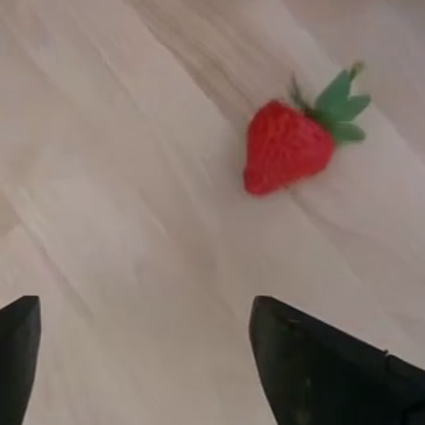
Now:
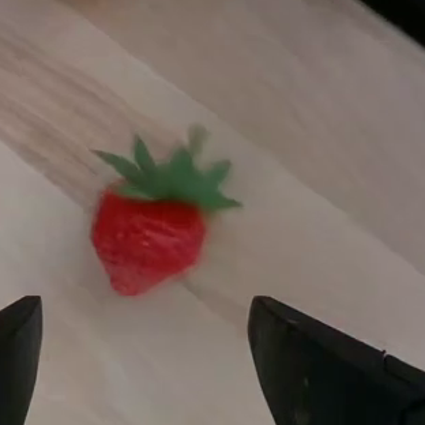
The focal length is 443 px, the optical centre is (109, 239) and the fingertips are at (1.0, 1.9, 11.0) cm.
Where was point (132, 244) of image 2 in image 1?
[278, 142]
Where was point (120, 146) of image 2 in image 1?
[271, 86]
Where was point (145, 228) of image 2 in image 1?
[292, 131]
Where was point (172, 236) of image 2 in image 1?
[311, 143]
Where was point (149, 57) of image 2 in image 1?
[312, 28]
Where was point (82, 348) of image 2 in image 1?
[204, 235]
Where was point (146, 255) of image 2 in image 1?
[286, 153]
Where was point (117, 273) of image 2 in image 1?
[260, 164]
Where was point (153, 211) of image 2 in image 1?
[304, 120]
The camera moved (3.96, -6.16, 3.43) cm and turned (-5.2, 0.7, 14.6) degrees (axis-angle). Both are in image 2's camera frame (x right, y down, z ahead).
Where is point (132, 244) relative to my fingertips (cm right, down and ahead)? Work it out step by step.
In image 1: (278, 142)
Lens distortion: small
Corrected for the turn = (278, 142) rotated by (5.2, -0.7, -14.6) degrees = (241, 60)
Disparity in y = 60 - 244 = -184 px
Pixels from centre = 60 - 239 = -179 px
Depth = (focal length × move down - pixels from centre × move ahead) / disparity = (443 × (-6.16) - (-179) × 3.43) / (-184) = (-2728.88 - (-613.97)) / (-184) = -2114.91 / (-184) = 11.5 cm
Right of the camera = (x - centre x) × depth / focal length = (132 - 109) × 11.5 / 443 = 0.6 cm
Down from the camera = (y - centre y) × depth / focal length = (244 - 239) × 11.5 / 443 = 0.1 cm
Offset = (right, down, depth) - fingertips = (0.6, 0.1, 11.5) - (1.0, 1.9, 11.0) = (-0.4, -1.8, 0.5) cm
Between the fingers? maybe
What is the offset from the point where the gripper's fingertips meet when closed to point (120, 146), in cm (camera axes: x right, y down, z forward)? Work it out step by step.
In image 1: (271, 86)
Lens distortion: small
Corrected for the turn = (271, 86) rotated by (5.2, -0.7, -14.6) degrees = (221, 3)
Disparity in y = 3 - 146 = -143 px
Pixels from centre = 3 - 239 = -236 px
Depth = (focal length × move down - pixels from centre × move ahead) / disparity = (443 × (-6.16) - (-236) × 3.43) / (-143) = (-2728.88 - (-809.48)) / (-143) = -1919.4 / (-143) = 13.4 cm
Right of the camera = (x - centre x) × depth / focal length = (120 - 109) × 13.4 / 443 = 0.3 cm
Down from the camera = (y - centre y) × depth / focal length = (146 - 239) × 13.4 / 443 = -2.8 cm
Offset = (right, down, depth) - fingertips = (0.3, -2.8, 13.4) - (1.0, 1.9, 11.0) = (-0.7, -4.7, 2.4) cm
Between the fingers? no
